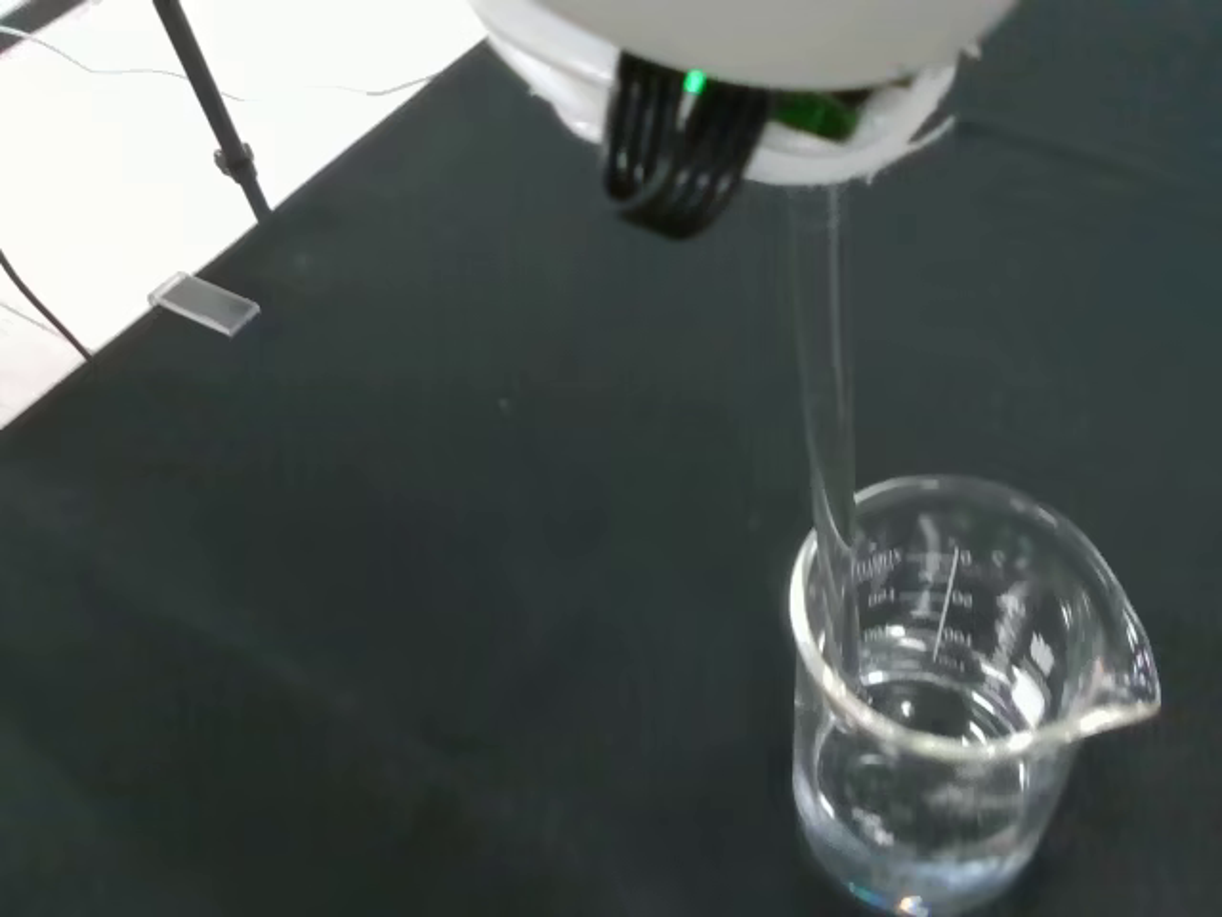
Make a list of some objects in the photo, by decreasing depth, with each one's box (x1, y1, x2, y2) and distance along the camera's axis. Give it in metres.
- black tripod stand: [153, 0, 271, 220], 1.059 m
- clear glass beaker: [789, 478, 1159, 917], 0.313 m

